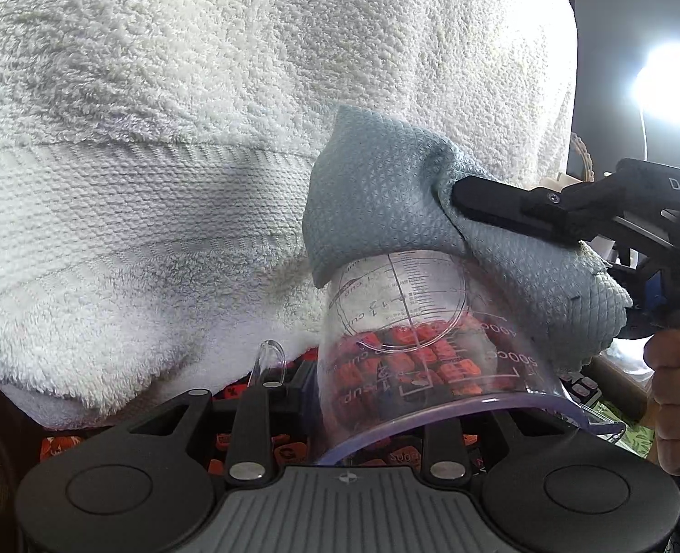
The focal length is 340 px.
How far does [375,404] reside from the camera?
7.2cm

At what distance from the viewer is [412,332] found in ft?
0.276

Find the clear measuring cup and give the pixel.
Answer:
[413,339]

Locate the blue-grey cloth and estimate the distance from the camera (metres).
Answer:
(385,202), 0.108 metres

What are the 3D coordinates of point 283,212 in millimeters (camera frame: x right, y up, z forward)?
(-26, 29, 153)

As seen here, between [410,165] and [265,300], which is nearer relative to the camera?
[410,165]

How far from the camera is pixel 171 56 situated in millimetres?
91

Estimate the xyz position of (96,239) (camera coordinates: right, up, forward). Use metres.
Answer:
(-0.089, 0.014, 0.101)

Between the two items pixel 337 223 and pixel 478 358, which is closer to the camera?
pixel 478 358

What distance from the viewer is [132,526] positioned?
0.036 metres

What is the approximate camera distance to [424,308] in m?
0.089

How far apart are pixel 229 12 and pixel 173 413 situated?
5.59 inches

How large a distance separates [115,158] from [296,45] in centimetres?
8.5

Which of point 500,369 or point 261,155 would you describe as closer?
point 500,369

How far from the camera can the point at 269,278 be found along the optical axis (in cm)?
16.0

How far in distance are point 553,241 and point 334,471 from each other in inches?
3.81

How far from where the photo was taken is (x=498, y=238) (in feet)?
0.333

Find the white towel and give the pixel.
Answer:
[166,156]

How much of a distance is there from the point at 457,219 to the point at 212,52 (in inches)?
4.30

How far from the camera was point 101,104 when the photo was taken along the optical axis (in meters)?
0.082
